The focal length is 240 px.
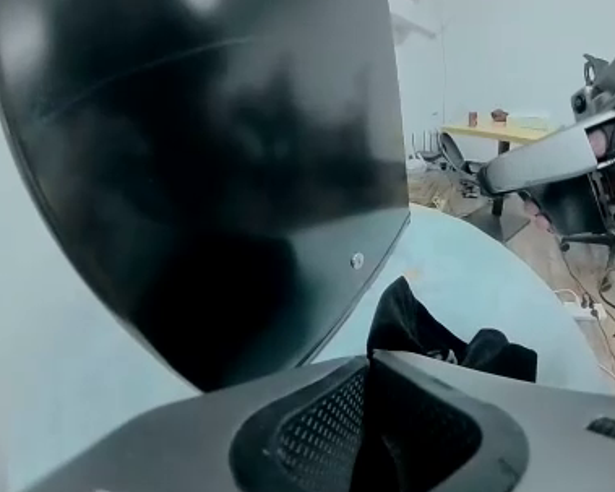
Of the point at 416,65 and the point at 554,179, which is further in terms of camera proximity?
the point at 416,65

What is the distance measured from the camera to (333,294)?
0.275m

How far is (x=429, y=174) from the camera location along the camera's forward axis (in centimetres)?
168.4

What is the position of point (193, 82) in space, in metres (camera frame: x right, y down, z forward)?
(-0.070, -0.092, 0.125)

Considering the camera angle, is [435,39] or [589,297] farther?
[435,39]

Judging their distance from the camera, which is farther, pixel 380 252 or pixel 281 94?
pixel 380 252

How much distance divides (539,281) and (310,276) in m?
0.317

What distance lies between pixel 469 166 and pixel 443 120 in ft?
1.907

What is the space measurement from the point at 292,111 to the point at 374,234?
0.646 ft

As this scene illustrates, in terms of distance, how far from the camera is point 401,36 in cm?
141.5

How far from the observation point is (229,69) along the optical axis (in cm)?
13.6

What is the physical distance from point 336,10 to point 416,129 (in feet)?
6.997

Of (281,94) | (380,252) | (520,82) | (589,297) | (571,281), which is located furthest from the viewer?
(520,82)

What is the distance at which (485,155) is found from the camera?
2074 mm

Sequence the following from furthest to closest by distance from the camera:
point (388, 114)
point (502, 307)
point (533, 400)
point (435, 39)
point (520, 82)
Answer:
point (435, 39) → point (520, 82) → point (388, 114) → point (502, 307) → point (533, 400)

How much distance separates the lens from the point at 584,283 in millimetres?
791

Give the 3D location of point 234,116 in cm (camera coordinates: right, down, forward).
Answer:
(-5.0, -8.2, 14.9)

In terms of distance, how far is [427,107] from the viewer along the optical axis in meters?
1.946

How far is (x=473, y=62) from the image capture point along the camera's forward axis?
5.426 feet

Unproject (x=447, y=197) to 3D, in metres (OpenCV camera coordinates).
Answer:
(1.121, -0.398, 1.742)

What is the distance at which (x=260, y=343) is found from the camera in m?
0.212

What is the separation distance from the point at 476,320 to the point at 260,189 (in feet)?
0.918

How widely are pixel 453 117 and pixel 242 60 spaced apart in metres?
2.775
